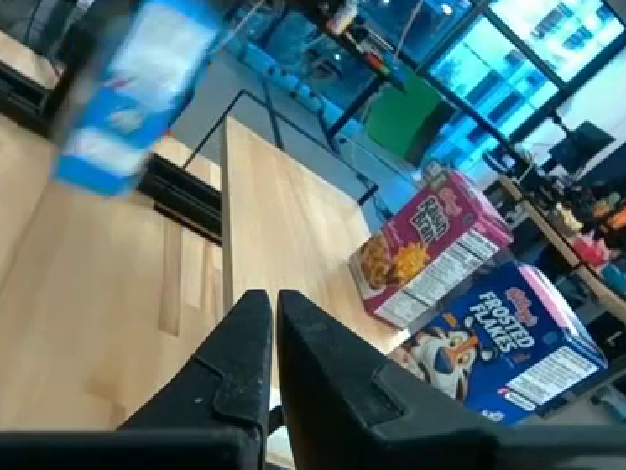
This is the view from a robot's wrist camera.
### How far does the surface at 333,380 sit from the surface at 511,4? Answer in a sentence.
I get 4.930 m.

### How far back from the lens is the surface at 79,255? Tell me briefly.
Depth: 0.486 m.

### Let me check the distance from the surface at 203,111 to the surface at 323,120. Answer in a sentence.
I'd say 1.320 m.

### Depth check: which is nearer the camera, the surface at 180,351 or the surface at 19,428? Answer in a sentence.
The surface at 19,428 sits closer.

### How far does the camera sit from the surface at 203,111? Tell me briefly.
About 3.055 m from the camera.

